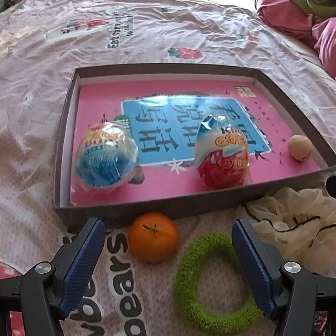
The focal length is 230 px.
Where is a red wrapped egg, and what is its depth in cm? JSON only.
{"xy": [224, 157], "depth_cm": 18.0}
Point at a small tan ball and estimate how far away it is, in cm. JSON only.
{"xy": [300, 147], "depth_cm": 23.7}
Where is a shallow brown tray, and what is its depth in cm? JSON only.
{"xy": [62, 144], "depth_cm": 20.1}
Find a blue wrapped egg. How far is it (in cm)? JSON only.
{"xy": [105, 163], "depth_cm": 16.6}
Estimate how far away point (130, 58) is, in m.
0.380
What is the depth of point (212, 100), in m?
0.318
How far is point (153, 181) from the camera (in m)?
0.214
